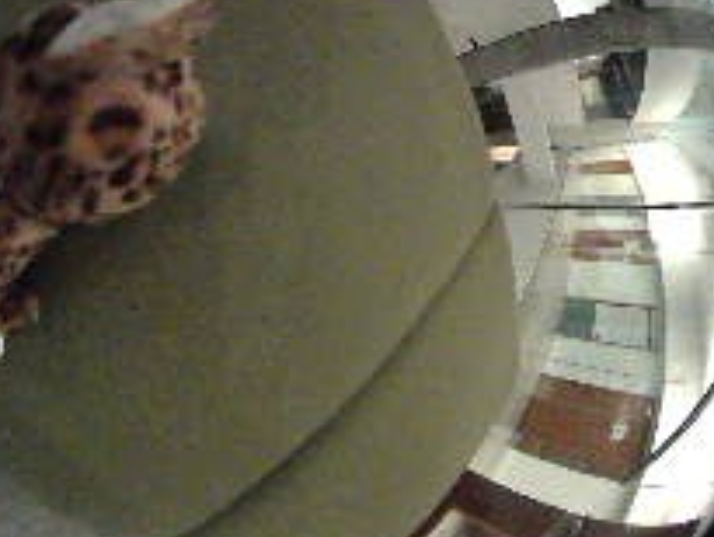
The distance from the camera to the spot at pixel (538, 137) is 3.58 m.
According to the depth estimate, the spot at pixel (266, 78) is 0.15 m from the camera.
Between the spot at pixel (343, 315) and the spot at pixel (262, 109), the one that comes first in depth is the spot at pixel (262, 109).
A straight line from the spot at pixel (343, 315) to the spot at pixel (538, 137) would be 5.06 m long.
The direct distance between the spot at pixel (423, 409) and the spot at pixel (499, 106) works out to 7.11 m.
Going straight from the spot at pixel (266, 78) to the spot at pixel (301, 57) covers 0.04 m.
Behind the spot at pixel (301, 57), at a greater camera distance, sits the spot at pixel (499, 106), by 4.98 m.
